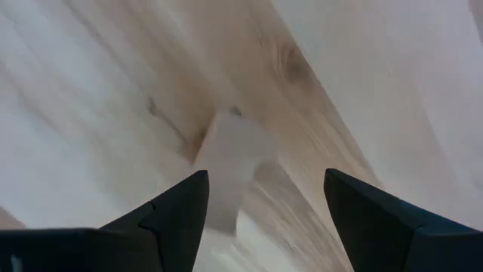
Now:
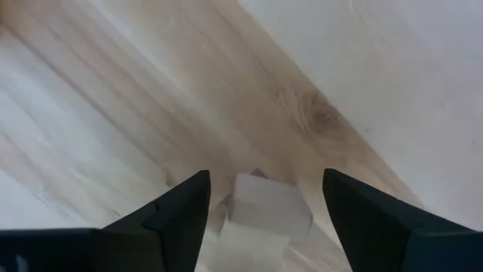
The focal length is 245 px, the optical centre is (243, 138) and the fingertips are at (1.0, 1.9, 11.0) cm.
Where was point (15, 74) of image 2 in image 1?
out of view
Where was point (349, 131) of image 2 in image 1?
[315, 84]
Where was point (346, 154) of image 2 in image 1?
[310, 104]
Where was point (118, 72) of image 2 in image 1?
out of view
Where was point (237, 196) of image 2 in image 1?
[212, 137]
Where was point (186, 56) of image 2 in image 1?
out of view
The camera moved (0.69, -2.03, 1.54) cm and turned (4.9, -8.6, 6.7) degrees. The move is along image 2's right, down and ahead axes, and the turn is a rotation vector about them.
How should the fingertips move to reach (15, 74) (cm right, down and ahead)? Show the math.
In image 1: out of view, so can't triangulate
Estimated depth: about 11.1 cm
Right of the camera: about -10.5 cm
Down from the camera: about -2.9 cm
From the fingertips = (right, down, depth) - fingertips = (-10.5, -2.9, 11.1) - (1.0, 1.9, 11.0) = (-11.5, -4.8, 0.1) cm
Between the fingers? no
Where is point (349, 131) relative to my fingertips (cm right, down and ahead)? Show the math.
In image 1: (315, 84)
Lens distortion: small
Corrected for the turn = (315, 84) rotated by (-4.9, 8.6, -6.7) degrees = (349, 93)
Shift in y = 93 - 131 = -38 px
Pixels from centre = 93 - 138 = -45 px
Depth = (focal length * move down - pixels from centre * move ahead) / shift = (245 * (-2.03) - (-45) * 1.54) / (-38) = (-497.35 - (-69.3)) / (-38) = -428.05 / (-38) = 11.3 cm
Right of the camera = (x - centre x) * depth / focal length = (349 - 243) * 11.3 / 245 = 4.9 cm
Down from the camera = (y - centre y) * depth / focal length = (131 - 138) * 11.3 / 245 = -0.3 cm
From the fingertips = (right, down, depth) - fingertips = (4.9, -0.3, 11.3) - (1.0, 1.9, 11.0) = (3.9, -2.2, 0.3) cm
Between the fingers? no
